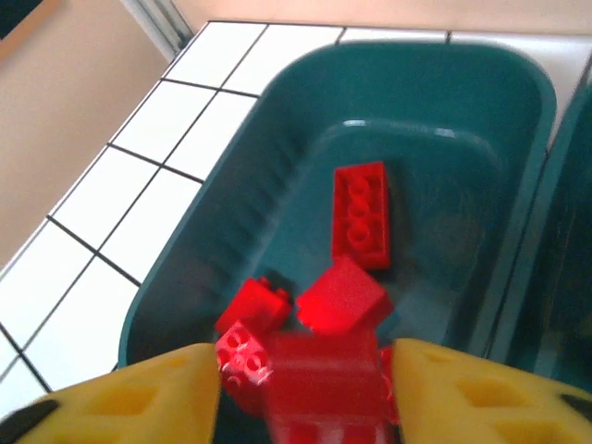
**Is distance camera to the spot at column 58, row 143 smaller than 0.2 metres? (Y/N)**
N.

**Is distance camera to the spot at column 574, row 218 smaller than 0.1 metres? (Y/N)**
N.

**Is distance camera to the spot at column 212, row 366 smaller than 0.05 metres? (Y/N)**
N.

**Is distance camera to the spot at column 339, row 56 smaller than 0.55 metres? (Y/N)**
Y.

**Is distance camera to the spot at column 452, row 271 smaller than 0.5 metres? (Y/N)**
Y.

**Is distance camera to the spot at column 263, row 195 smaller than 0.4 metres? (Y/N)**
Y.

